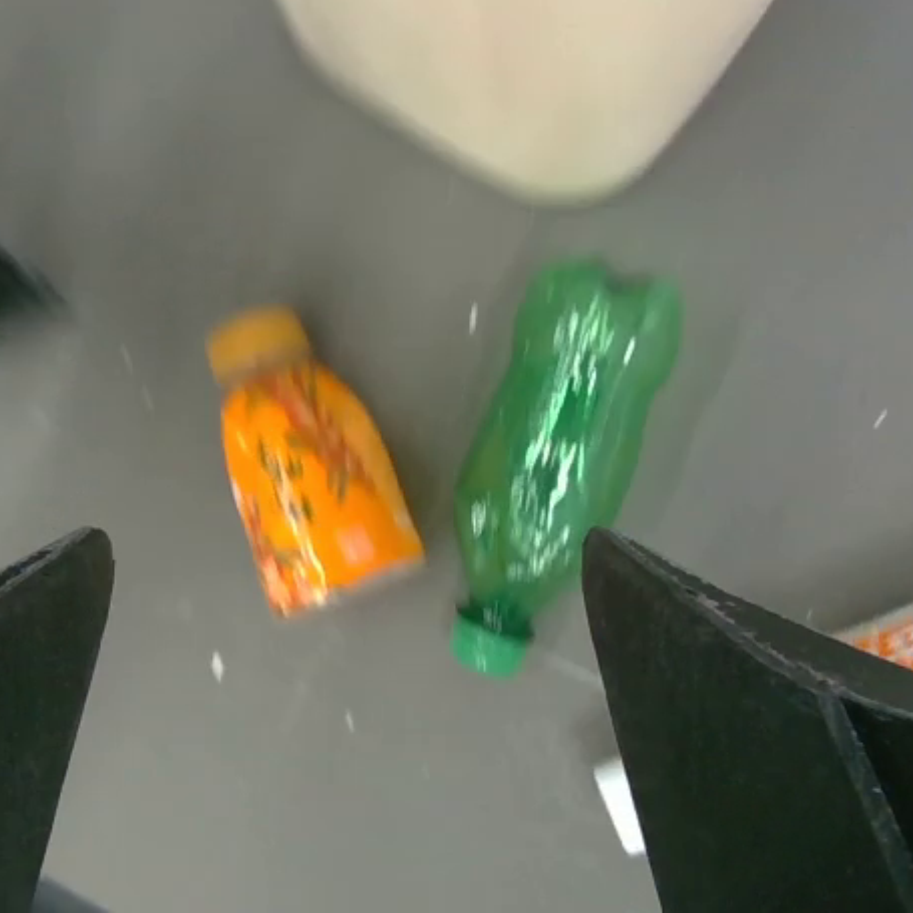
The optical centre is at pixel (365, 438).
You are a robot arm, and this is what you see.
Please provide the x, y, z coordinates, in m, of the orange bottle in a frame centered at the closed fingertips of the gripper and aligned with the camera (x right, y up, z forward).
=> (-0.014, 0.007, 0.130)
